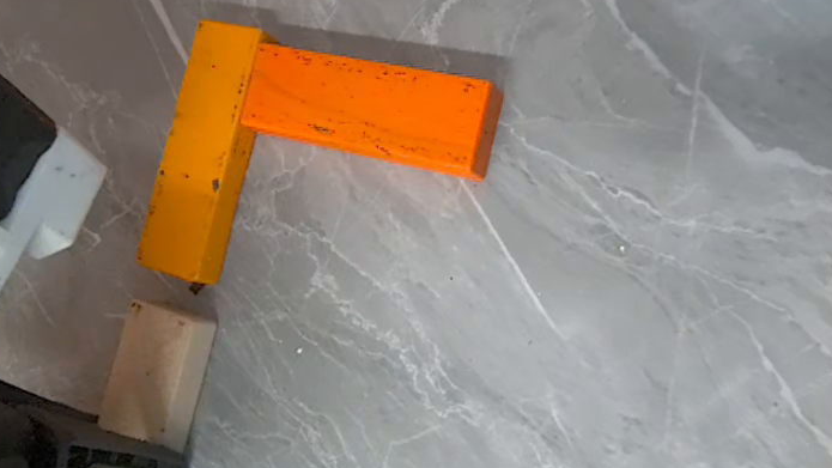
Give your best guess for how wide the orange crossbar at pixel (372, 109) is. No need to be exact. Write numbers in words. three centimetres
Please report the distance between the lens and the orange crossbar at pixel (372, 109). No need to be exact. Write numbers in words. twenty-seven centimetres
